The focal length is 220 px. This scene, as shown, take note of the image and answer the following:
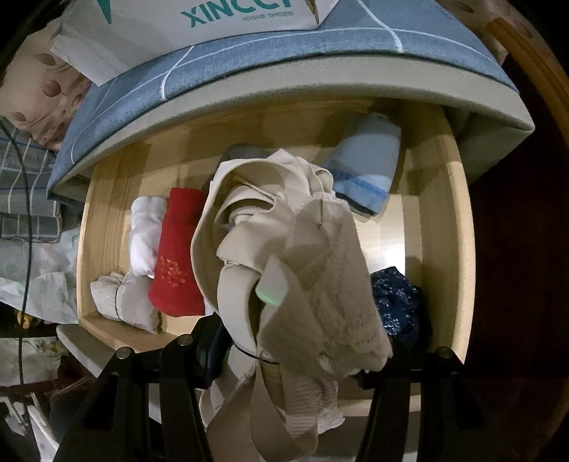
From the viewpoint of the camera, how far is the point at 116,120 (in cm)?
10.4

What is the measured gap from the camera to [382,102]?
0.653ft

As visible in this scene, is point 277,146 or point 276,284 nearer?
point 276,284

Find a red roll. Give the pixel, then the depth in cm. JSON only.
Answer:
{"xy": [177, 256], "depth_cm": 17.2}

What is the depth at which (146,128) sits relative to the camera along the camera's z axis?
0.335ft

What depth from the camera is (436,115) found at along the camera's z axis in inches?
4.83

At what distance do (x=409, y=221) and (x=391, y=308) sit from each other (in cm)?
9.0

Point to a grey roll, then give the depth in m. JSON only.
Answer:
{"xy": [120, 298], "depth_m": 0.204}

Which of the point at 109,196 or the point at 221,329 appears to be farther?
the point at 109,196

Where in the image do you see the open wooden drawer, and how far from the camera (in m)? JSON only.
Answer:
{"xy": [437, 220], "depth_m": 0.147}

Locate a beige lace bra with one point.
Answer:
(284,256)

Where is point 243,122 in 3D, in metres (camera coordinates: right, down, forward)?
(-0.051, -0.149, 0.246)

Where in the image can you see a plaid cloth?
(21, 198)

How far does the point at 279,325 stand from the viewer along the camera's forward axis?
0.064 m

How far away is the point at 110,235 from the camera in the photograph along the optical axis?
249 mm

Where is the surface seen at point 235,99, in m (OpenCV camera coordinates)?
(-0.024, -0.069, 0.089)

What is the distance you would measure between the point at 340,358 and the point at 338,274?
2.9 centimetres

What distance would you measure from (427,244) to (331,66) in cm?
16.7

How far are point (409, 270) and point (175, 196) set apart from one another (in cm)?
22.3

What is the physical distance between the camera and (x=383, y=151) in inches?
6.28

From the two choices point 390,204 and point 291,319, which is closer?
point 291,319

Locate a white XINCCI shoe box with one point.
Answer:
(213, 25)

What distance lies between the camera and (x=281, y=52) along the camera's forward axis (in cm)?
7.8
